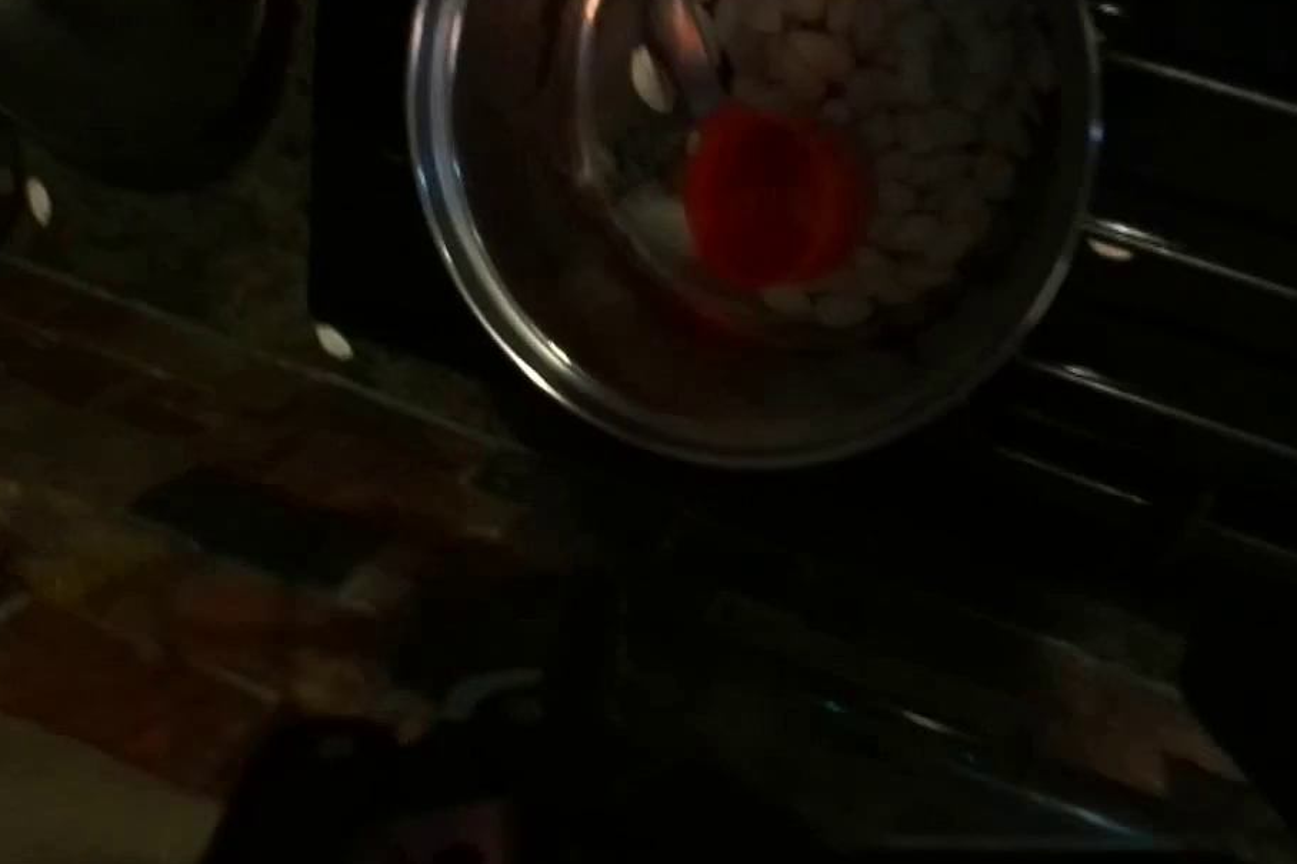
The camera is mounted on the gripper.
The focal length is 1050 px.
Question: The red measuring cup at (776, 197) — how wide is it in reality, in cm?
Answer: 5.8 cm

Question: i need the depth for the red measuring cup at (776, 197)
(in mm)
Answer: 325 mm

